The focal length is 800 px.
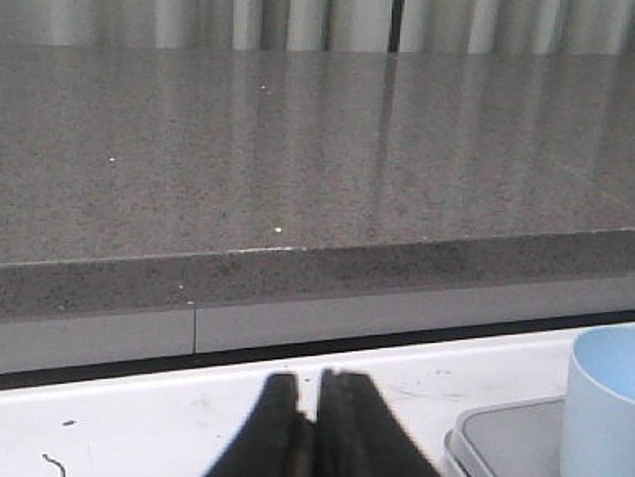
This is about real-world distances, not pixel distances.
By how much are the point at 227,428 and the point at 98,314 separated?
0.394 ft

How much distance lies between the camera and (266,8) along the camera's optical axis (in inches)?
46.72

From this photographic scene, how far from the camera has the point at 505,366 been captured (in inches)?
24.66

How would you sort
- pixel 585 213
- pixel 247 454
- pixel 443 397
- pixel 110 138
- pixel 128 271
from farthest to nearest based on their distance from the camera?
pixel 110 138, pixel 585 213, pixel 443 397, pixel 128 271, pixel 247 454

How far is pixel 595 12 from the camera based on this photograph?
4.354ft

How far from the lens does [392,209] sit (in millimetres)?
648

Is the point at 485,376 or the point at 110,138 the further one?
the point at 110,138

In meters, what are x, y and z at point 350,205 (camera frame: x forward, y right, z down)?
(0.653, 0.027, -0.027)

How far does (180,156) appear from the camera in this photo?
0.733 meters

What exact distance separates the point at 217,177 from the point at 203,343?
162 millimetres

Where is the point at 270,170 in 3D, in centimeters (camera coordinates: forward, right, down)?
(71.2, -4.2, -6.0)

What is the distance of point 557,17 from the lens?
129.3cm

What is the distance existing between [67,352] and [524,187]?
412 millimetres

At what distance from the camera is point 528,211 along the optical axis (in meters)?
0.664

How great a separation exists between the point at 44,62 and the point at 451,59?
584mm

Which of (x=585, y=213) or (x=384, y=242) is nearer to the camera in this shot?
(x=384, y=242)

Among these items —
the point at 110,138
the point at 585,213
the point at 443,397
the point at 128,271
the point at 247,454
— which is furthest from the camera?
the point at 110,138

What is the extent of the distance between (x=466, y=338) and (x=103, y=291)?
29.7cm

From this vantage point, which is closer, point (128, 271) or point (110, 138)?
point (128, 271)

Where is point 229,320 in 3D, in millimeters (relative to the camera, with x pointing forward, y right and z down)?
(591, -65, 61)

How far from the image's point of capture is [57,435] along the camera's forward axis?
0.519m

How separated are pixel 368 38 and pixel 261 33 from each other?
16.1cm

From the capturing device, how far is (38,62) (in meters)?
1.018
